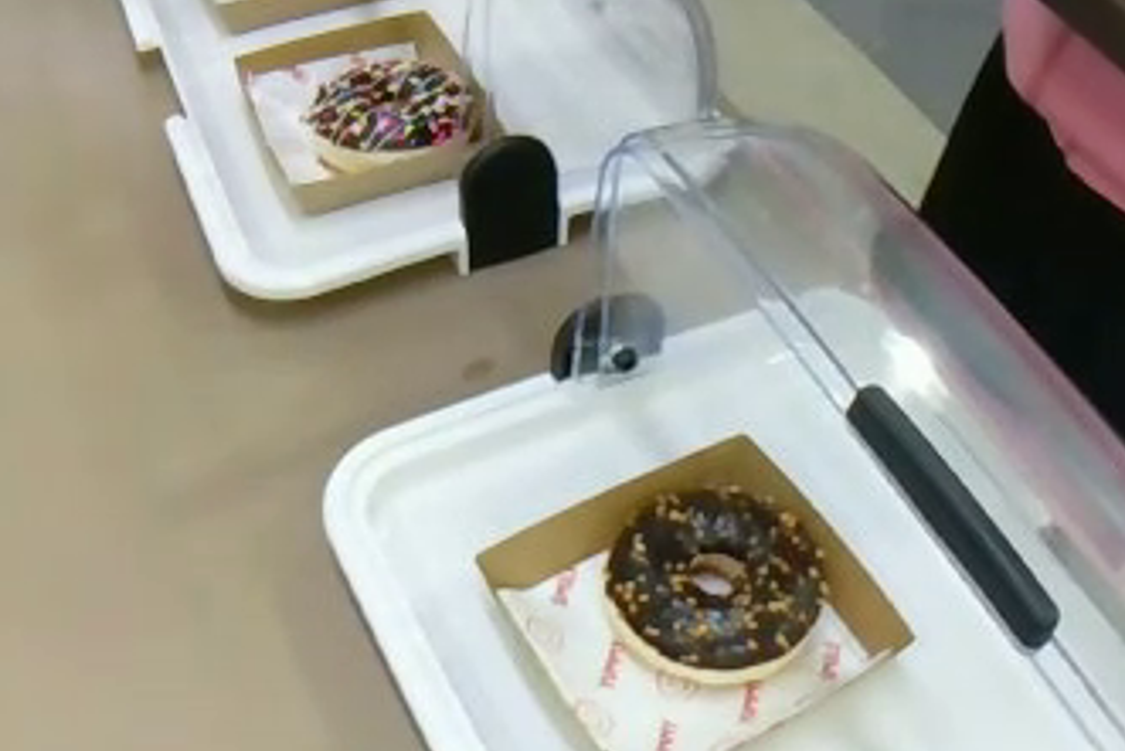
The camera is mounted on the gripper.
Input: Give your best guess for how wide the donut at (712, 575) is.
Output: Approximately 9.0 cm
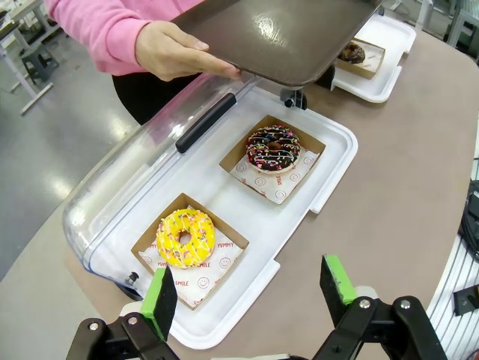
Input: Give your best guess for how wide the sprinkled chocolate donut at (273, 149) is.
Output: Approximately 9.1 cm
